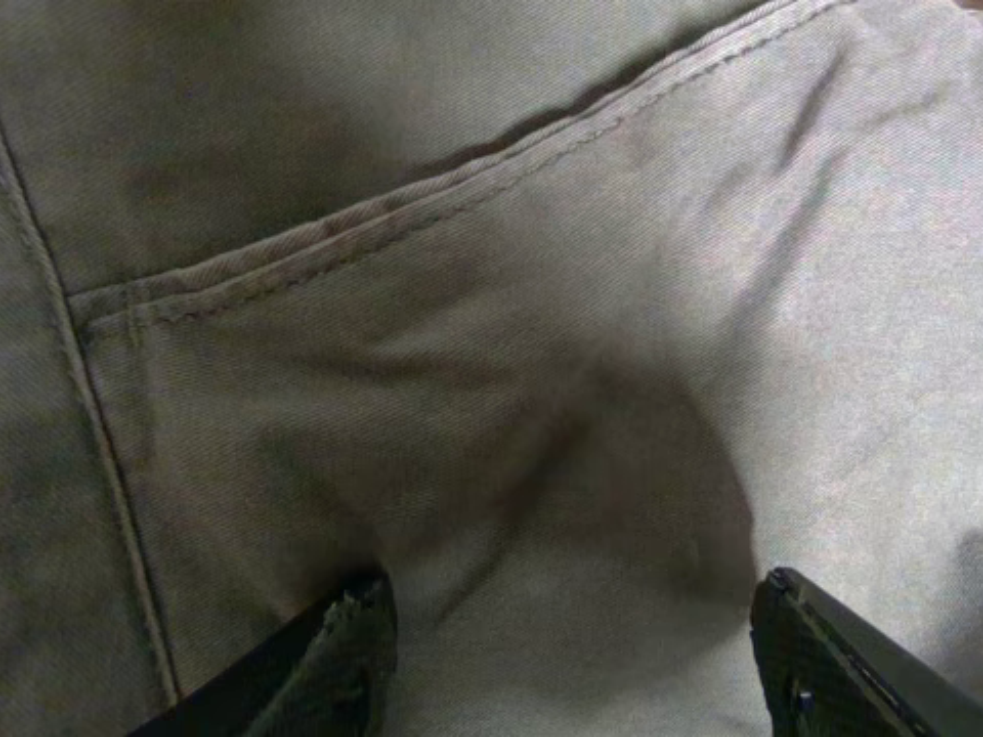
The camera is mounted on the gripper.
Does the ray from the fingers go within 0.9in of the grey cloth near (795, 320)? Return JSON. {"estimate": false}
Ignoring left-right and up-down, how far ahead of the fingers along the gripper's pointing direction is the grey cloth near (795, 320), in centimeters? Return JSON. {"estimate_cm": 4.8}
